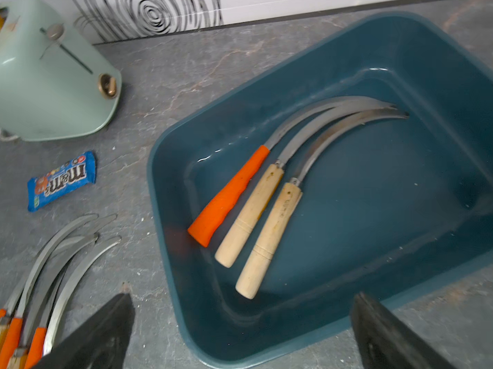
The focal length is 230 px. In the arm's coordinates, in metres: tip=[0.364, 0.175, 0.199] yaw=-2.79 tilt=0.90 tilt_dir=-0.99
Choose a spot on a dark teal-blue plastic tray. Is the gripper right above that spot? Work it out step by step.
Dark teal-blue plastic tray: pixel (437, 58)
Going straight down, the gripper lands at: (287, 291)
Error right in the picture ≈ 0.175 m
Error up in the picture ≈ 0.212 m
Picture right, in the arm's axes = (cos(yaw), sin(yaw)) = (cos(-2.79), sin(-2.79)) = (-0.939, -0.344)
Picture up, in the arm's axes = (-sin(yaw), cos(yaw)) = (0.344, -0.939)
Move = error right × picture right + error up × picture up = 0.175 × (-0.939, -0.344) + 0.212 × (0.344, -0.939) = (-0.091, -0.259) m
Target = tip + move = (0.364, 0.175) + (-0.091, -0.259) = (0.273, -0.084) m
Distance to move = √((-0.091)² + (-0.259)²) = 0.275 m
Lined up (within 0.02 m)? 0.275 ≥ 0.02, so no
